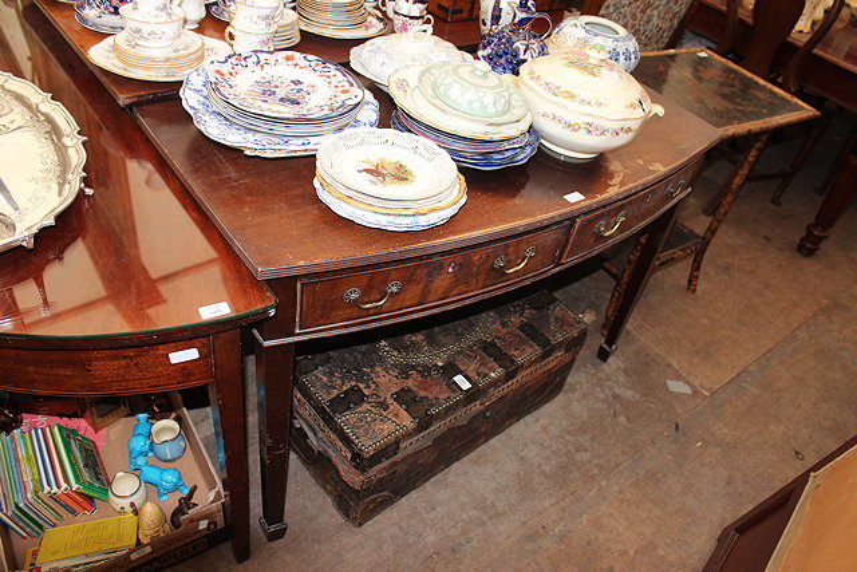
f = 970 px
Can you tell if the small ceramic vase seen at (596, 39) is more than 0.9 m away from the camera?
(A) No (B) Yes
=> (B)
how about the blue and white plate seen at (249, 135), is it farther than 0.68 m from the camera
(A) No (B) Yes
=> (B)
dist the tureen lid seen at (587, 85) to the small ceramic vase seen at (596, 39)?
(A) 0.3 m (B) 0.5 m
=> (A)
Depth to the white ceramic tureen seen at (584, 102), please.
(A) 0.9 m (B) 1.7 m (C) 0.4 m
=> (B)
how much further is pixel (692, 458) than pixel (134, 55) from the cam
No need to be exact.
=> 0.6 m
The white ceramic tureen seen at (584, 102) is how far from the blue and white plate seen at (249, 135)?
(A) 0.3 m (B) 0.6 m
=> (B)
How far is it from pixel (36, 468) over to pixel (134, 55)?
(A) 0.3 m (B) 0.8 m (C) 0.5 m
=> (B)
